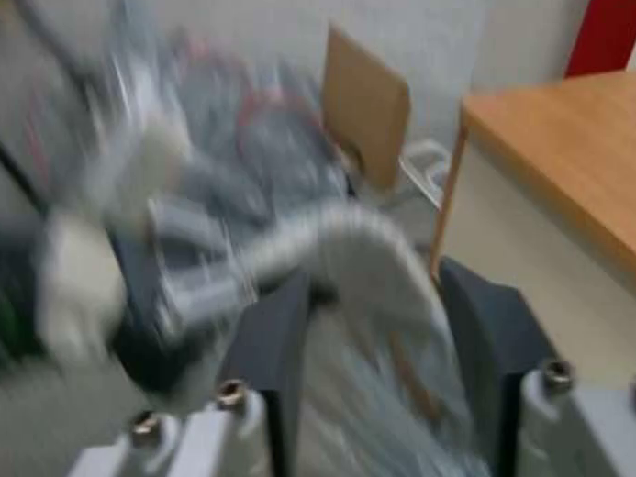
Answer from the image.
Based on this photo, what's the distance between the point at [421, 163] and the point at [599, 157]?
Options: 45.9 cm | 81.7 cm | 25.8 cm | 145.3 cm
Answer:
81.7 cm
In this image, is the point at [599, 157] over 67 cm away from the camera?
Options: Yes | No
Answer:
No
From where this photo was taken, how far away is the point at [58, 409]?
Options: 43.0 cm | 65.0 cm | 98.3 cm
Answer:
65.0 cm
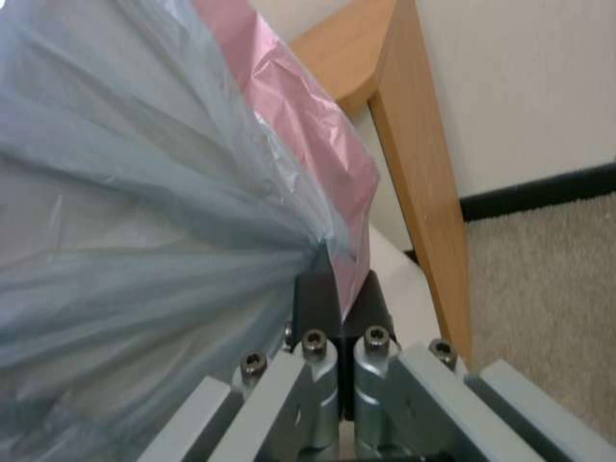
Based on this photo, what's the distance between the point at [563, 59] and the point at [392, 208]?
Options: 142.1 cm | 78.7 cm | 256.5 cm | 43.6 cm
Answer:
43.6 cm
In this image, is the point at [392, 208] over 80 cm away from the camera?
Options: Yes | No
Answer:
No
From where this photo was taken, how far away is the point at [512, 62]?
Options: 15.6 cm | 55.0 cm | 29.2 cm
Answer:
55.0 cm
